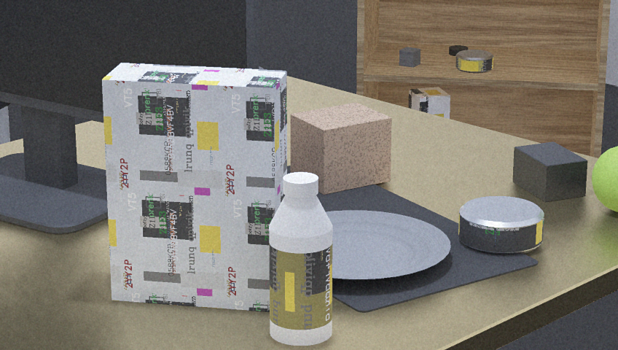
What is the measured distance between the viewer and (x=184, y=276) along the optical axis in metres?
1.429

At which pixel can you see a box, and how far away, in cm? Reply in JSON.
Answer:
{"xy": [549, 171], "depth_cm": 169.2}

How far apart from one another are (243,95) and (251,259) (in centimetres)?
15.3

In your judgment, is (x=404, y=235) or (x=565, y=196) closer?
(x=404, y=235)

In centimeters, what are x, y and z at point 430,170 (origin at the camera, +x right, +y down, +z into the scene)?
(14.0, -0.5, 180.6)

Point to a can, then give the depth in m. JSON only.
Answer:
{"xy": [501, 225], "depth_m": 1.539}

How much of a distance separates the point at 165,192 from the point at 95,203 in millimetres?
285

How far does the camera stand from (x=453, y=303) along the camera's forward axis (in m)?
1.444

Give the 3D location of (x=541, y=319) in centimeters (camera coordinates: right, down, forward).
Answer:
(21.6, 13.4, 145.5)

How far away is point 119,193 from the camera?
1.414 meters

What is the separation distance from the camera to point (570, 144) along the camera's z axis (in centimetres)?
380.5

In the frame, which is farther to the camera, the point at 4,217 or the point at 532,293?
the point at 4,217

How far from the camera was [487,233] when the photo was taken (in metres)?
1.544

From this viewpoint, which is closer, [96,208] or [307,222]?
[307,222]

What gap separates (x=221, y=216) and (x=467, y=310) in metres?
0.240

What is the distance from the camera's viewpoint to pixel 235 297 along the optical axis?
4.680 ft

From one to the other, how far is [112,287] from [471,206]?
1.239 ft

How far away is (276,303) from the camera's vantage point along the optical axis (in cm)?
135.6

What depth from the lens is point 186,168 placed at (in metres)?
1.395
